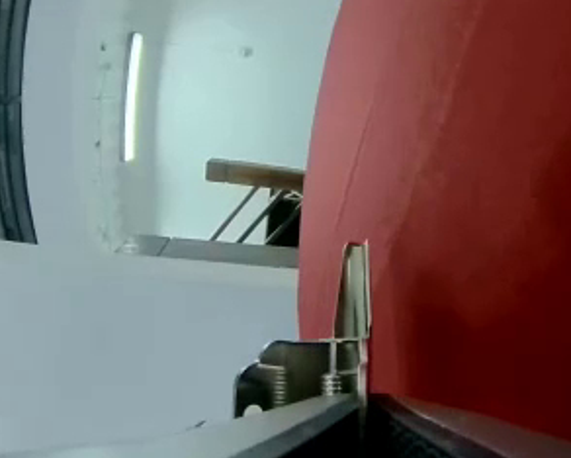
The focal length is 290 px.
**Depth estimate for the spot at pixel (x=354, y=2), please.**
1.2 feet

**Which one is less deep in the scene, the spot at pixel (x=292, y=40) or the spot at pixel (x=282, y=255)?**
the spot at pixel (x=282, y=255)

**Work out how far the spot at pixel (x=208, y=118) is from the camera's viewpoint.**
10.4 feet

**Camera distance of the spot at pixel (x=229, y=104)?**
10.2 feet

